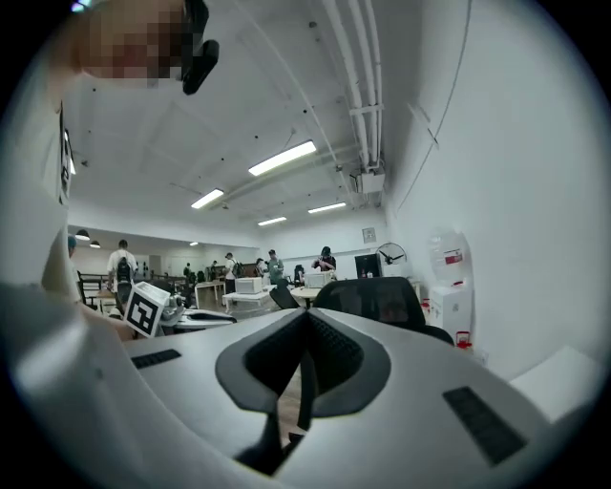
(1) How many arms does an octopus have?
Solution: An octopus has eight arms.
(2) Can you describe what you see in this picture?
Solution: A wide fisheye view past a gripper's dark jaws shows a white-walled room with several people, tables, a black chair and a water dispenser.
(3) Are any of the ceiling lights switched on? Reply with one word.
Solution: Yes
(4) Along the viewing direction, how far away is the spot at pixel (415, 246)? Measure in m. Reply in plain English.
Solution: Its depth is about 2.29 metres.
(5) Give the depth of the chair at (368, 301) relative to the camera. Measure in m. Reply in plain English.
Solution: Close to 0.45 metres.
